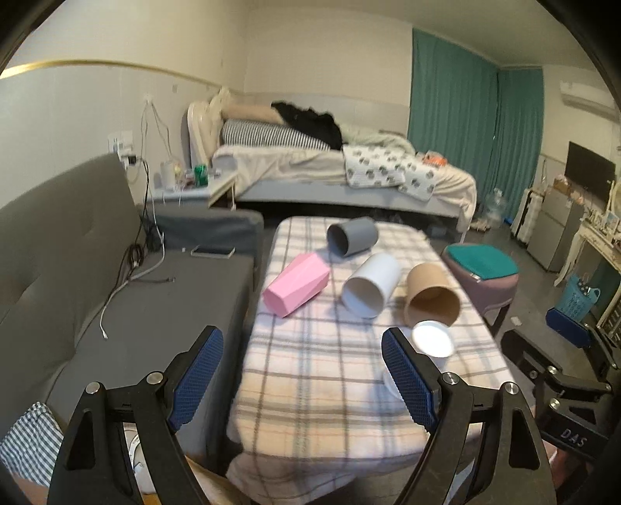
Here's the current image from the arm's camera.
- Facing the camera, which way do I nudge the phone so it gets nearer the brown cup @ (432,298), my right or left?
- Left.
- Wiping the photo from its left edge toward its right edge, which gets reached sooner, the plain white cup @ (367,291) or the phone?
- The phone.
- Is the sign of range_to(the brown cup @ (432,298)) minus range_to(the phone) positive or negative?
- Negative.
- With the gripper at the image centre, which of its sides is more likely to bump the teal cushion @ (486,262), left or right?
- Right.
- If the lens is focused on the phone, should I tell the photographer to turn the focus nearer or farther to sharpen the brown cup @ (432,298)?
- Nearer.
